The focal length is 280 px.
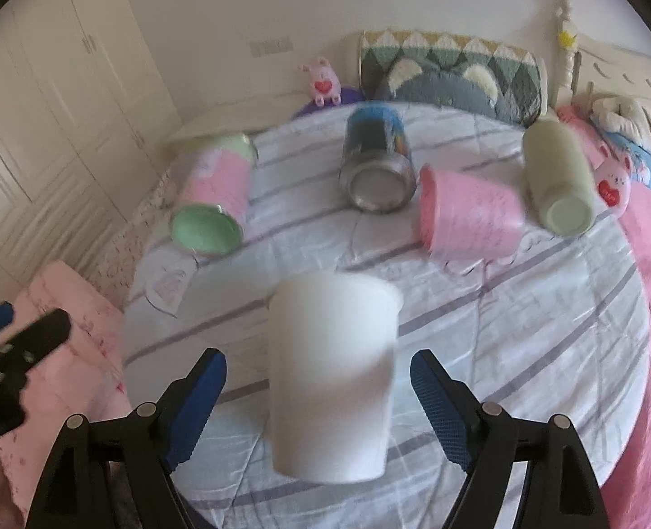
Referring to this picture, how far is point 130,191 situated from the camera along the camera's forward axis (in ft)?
4.809

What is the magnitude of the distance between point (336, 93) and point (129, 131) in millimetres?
1434

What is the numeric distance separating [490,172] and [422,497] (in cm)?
29.3

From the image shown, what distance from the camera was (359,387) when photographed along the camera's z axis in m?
0.103

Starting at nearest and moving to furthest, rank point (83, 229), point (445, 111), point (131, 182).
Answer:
1. point (445, 111)
2. point (83, 229)
3. point (131, 182)

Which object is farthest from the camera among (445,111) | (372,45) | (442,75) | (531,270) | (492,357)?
(372,45)

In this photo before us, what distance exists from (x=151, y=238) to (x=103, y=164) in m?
1.605

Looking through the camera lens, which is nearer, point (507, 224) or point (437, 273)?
point (507, 224)

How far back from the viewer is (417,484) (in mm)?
105

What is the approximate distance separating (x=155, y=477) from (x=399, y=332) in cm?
15.1

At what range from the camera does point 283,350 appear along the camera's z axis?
0.386ft

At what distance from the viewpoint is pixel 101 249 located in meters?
1.354

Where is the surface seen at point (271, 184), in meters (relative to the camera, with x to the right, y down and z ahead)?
(-0.058, -0.086, 0.289)

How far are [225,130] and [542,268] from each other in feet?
4.270

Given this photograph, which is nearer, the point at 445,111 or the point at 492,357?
the point at 492,357

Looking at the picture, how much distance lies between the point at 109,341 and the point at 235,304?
1.881ft

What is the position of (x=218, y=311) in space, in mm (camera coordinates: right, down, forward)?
(-81, 35, 199)

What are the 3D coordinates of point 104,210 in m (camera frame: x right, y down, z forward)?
(-1.380, -0.365, 1.320)

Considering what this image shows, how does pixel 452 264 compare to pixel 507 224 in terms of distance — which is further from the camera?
pixel 452 264

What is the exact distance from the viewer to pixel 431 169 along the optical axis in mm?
164

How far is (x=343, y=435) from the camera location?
0.093 meters

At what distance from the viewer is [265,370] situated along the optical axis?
0.164m

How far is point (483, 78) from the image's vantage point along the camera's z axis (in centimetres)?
61.1
